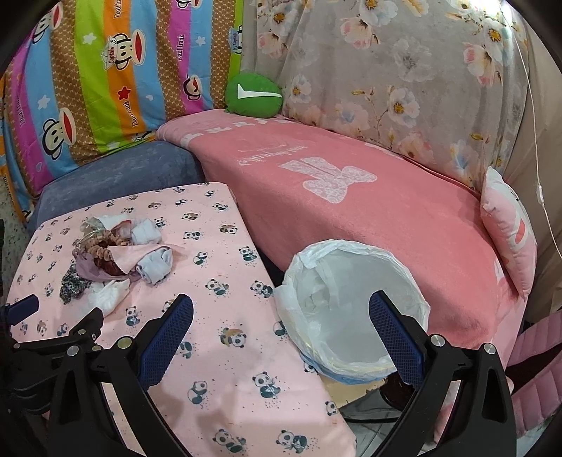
Tell me the distance from the viewpoint to the spot at pixel (x=139, y=303).
Answer: roughly 271 mm
Which one is closer to the lens, the spot at pixel (x=465, y=282) or the spot at pixel (x=444, y=131), in this image?
Answer: the spot at pixel (x=465, y=282)
What's the camera's distance to the spot at pixel (x=217, y=87)?
Answer: roughly 1001 mm
is the spot at pixel (x=415, y=177) behind the spot at pixel (x=196, y=302) depth-wise
(Y/N)
Answer: Y
How far from the camera would you say the spot at pixel (x=199, y=157) is?
Answer: roughly 721 mm
Judging from the image, how far is the spot at pixel (x=196, y=302) from the spot at pixel (x=139, y=303)?
Answer: roughly 95 mm
